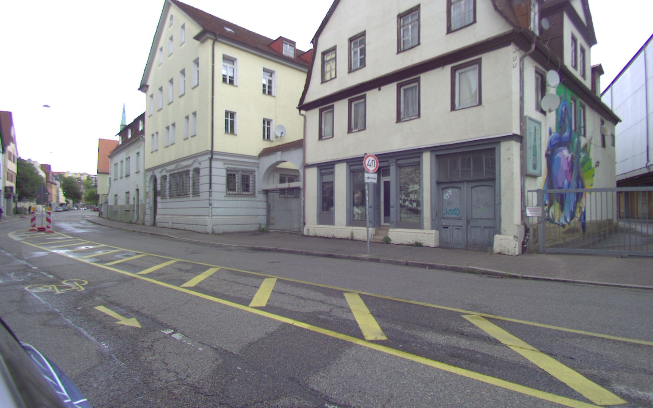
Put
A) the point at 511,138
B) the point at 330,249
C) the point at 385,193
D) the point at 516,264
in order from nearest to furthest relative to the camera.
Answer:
1. the point at 516,264
2. the point at 511,138
3. the point at 330,249
4. the point at 385,193

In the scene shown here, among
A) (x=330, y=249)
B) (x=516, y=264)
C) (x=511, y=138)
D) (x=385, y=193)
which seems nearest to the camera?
(x=516, y=264)

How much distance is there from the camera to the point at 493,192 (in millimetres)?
11236

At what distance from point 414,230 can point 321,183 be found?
573 centimetres

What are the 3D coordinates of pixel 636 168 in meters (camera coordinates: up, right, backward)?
(3.43, 31.14, -34.61)

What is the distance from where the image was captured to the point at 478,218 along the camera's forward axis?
37.8 ft

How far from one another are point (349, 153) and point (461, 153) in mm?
5058

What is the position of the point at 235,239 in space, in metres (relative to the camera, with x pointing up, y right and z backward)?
(-1.70, -4.46, -16.66)

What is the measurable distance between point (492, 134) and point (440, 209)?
3.07 meters

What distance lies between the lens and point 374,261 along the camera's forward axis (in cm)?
1031

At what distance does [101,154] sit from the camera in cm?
5579

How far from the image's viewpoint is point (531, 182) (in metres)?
11.5

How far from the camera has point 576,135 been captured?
1516 cm

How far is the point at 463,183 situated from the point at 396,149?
2.98 m

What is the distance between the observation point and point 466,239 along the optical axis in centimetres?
1179

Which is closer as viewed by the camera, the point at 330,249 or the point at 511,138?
the point at 511,138

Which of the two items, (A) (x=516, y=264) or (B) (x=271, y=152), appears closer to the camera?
(A) (x=516, y=264)

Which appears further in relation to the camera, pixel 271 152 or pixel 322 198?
pixel 271 152

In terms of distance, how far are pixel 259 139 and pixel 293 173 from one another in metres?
3.33

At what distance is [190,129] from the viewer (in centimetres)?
2042

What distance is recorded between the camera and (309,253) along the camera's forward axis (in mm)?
11772

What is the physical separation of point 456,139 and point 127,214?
3077cm

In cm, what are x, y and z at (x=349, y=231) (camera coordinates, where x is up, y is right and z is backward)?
(-119, 105, -1521)
